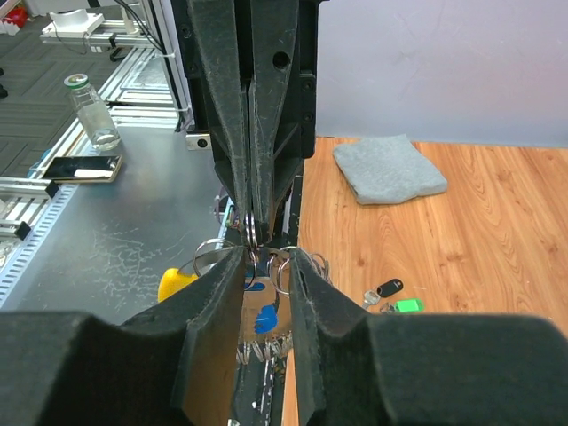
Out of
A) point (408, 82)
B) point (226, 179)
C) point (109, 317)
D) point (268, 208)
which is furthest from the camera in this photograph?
point (408, 82)

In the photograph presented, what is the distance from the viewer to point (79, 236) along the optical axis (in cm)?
65.9

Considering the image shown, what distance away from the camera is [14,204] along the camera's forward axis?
720mm

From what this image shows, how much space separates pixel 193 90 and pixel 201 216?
0.511 meters

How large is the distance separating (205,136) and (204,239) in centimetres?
46.3

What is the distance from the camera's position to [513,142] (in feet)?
2.817

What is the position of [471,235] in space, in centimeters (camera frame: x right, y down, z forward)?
(35.7, 4.7, 64.3)

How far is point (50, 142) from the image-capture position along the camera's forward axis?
2.092 meters

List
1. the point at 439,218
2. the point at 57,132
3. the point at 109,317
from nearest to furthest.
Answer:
1. the point at 109,317
2. the point at 439,218
3. the point at 57,132

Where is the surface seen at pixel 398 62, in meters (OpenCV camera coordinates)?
(0.253, -0.319, 0.739)

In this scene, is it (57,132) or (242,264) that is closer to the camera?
(242,264)

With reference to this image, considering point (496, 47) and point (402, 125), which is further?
point (402, 125)

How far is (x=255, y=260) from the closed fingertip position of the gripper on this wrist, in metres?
0.007

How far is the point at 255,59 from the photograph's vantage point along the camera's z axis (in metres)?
0.153

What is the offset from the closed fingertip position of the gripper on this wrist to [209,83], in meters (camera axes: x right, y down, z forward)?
(-0.026, -0.076, 0.005)

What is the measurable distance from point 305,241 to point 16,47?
3.596m

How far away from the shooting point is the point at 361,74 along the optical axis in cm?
76.8

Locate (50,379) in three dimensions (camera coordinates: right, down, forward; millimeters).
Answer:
(-20, 15, 30)

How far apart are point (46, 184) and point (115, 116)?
278 mm

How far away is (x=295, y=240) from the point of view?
0.642 m

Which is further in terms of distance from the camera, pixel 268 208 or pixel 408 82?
pixel 408 82

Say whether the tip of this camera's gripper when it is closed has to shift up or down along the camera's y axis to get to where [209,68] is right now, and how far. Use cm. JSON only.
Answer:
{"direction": "up", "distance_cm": 8.3}

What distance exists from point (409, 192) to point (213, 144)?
1.874 ft

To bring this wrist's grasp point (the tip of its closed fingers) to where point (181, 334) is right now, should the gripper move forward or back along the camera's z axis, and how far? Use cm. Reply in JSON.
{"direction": "back", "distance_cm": 9.2}

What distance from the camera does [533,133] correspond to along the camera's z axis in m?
0.834

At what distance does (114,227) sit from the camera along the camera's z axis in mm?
671

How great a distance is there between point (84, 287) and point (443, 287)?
0.611 metres
